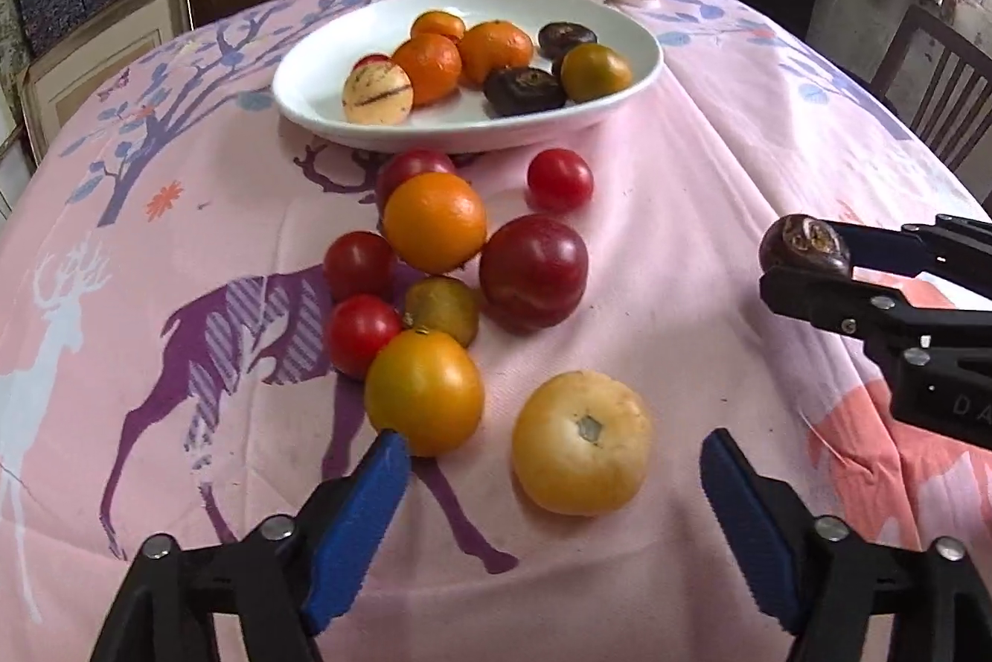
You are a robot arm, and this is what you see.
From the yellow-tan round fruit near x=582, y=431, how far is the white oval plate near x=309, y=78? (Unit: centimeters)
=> 28.6
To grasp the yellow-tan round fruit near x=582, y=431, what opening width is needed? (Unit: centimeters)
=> 3.8
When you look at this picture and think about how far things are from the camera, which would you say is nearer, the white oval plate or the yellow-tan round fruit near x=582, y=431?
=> yellow-tan round fruit
